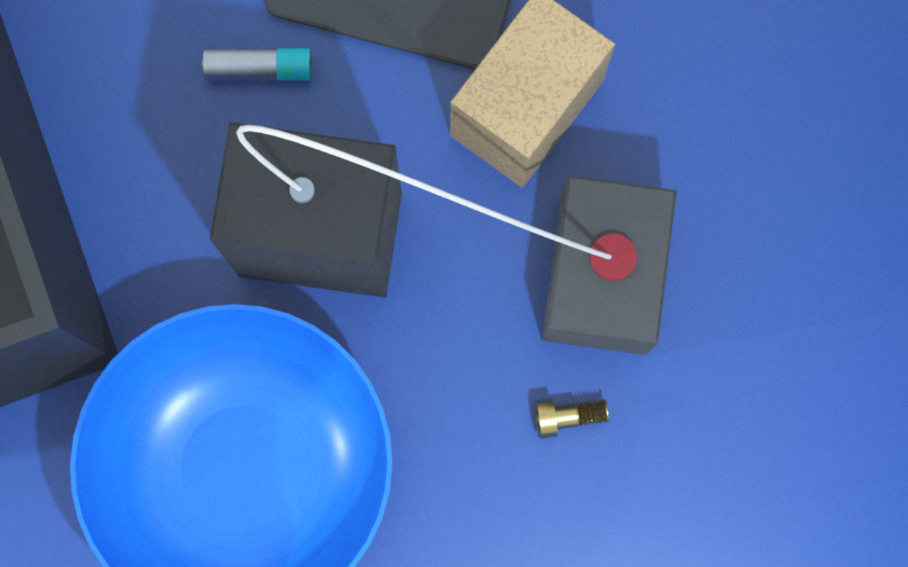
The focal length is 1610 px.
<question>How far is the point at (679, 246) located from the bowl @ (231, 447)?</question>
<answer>0.320 m</answer>
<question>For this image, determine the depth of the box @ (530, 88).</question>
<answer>0.990 m</answer>
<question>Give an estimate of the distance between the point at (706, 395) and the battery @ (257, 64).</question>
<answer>0.364 m</answer>
